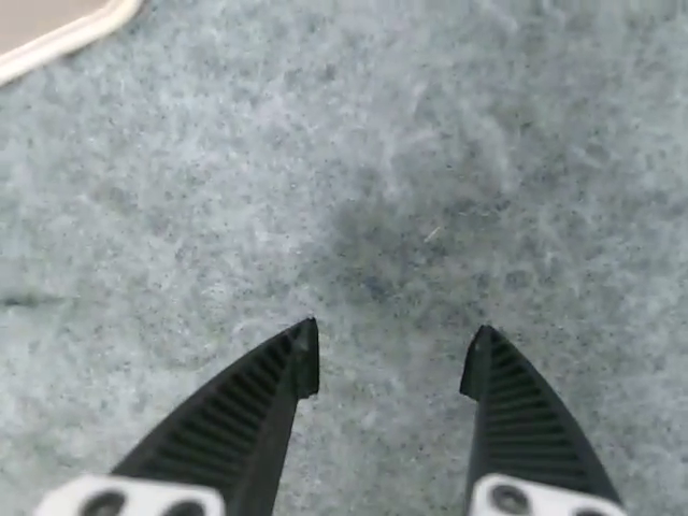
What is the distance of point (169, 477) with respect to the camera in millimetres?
79

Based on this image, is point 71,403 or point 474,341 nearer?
point 474,341

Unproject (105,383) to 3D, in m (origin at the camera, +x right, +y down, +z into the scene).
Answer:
(-0.076, 0.038, 0.150)

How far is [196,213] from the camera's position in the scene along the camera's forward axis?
14.6cm

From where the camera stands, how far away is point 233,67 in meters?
0.143

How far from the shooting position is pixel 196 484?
78 mm

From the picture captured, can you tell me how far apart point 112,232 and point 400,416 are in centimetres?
10.3

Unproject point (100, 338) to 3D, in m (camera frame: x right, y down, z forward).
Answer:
(-0.078, 0.024, 0.149)

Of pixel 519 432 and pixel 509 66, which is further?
pixel 509 66

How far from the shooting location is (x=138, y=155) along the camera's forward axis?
0.146 metres

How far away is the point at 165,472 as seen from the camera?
0.261 feet

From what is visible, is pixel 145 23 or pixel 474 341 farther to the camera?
pixel 145 23

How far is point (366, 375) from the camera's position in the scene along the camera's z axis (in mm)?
144

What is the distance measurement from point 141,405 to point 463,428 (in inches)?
3.85

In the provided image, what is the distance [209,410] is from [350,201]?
0.072 m

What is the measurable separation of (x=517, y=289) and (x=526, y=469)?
6.6 centimetres

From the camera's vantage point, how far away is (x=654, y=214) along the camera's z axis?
0.449ft
